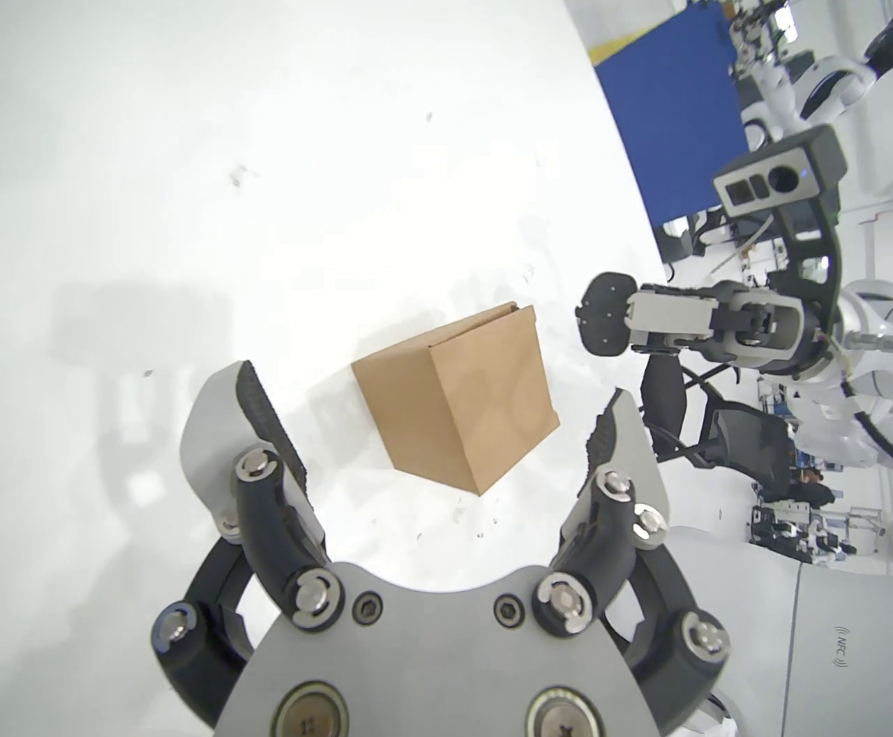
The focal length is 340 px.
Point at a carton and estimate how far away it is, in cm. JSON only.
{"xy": [460, 400], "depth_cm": 16.6}
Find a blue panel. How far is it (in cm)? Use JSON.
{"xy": [670, 104], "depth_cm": 104.0}
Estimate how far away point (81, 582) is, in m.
0.125
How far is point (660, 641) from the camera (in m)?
0.063
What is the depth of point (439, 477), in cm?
19.6
